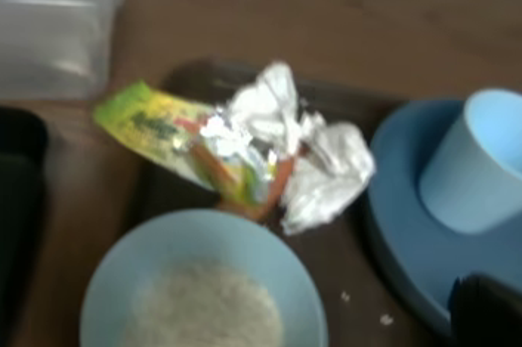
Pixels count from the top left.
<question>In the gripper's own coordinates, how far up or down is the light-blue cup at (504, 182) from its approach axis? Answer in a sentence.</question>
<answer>Go 3.2 in down.</answer>
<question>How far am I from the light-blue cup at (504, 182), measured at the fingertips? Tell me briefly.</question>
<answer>Looks like 10.0 in.</answer>
